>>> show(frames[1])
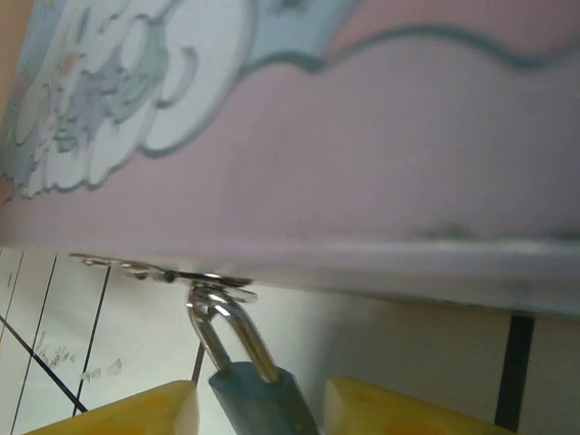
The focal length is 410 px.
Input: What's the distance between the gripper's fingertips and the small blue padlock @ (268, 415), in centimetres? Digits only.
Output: 1.2
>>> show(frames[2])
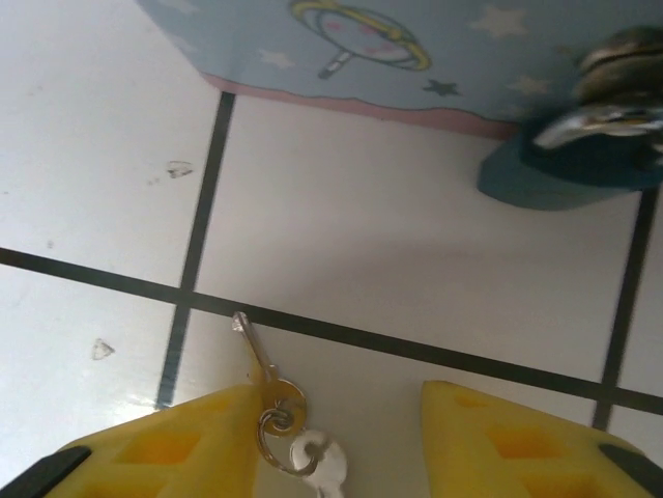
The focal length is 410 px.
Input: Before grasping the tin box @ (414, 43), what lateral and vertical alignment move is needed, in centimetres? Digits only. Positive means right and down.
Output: 1.0, -7.3
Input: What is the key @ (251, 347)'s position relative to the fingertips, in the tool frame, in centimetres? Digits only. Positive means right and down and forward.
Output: -2.1, -0.9, 0.9
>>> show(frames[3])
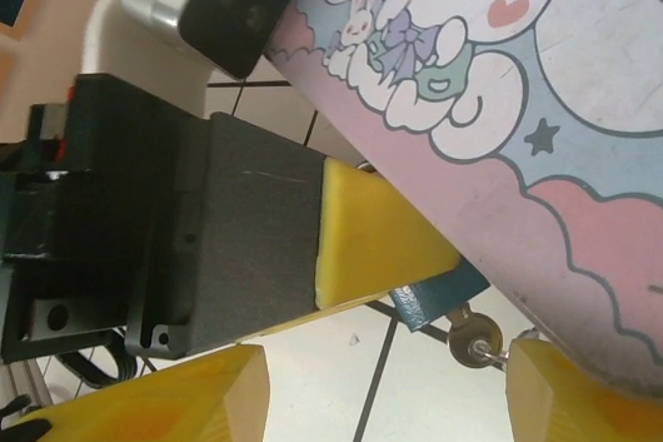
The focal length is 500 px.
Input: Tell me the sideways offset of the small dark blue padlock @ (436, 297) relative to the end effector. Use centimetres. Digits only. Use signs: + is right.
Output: 1.3
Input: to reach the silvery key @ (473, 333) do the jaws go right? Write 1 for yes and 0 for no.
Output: 1
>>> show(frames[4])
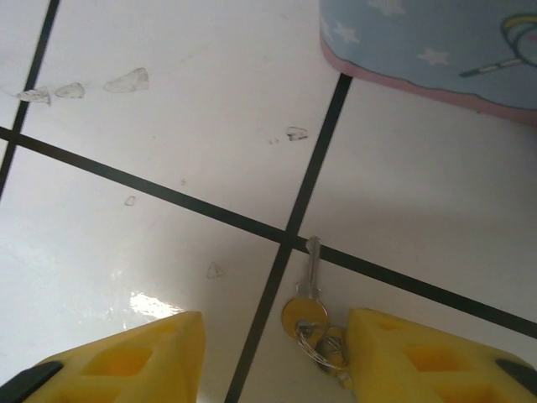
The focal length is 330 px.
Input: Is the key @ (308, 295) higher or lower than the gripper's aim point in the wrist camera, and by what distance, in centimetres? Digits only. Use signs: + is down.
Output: -0.5
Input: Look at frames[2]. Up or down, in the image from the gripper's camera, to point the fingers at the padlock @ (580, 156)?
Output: up
